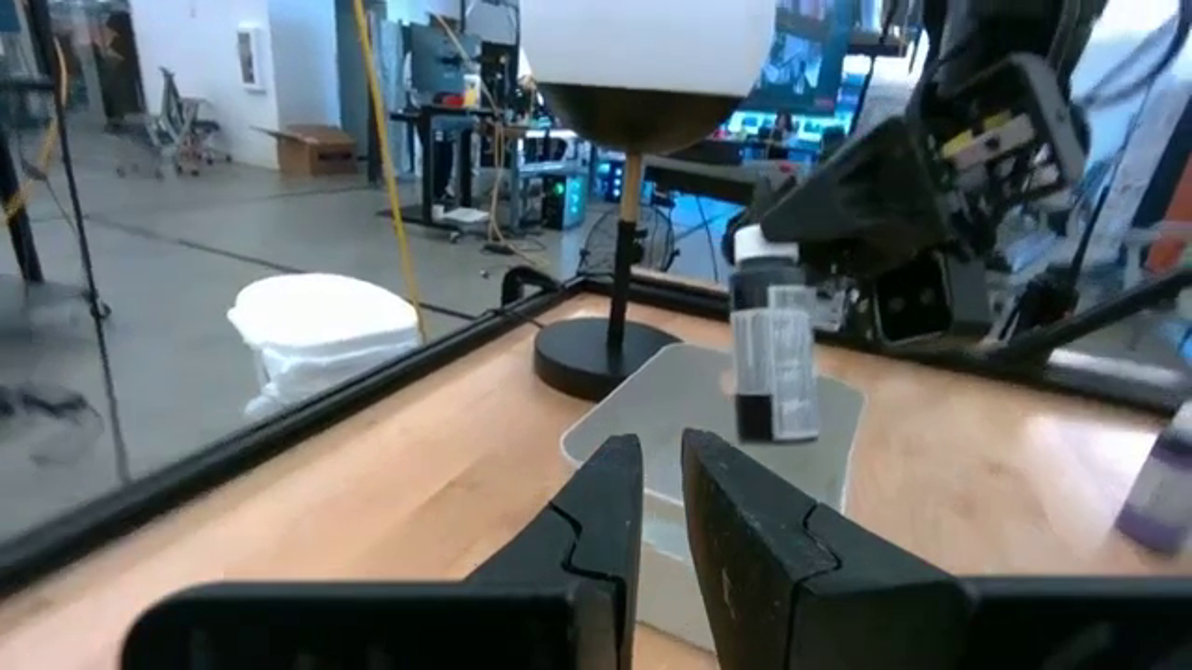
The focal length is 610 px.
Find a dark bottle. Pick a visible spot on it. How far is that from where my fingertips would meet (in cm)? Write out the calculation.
Where the fingertips would meet: pixel (656, 447), depth ≈ 11.0 cm
Dark bottle: pixel (775, 391), depth ≈ 25.0 cm
Forward = object depth - fingertip depth = 25.0 - 11.0 = 14.0 cm
Right of the fingertips ≈ 6.2 cm
Down from the fingertips ≈ 0.1 cm
Distance = √(forward² + right² + down²) = √(14.0² + 6.2² + 0.1²) = 15.3 cm
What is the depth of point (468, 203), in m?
4.890
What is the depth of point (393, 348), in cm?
125.8
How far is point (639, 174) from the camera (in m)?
0.511
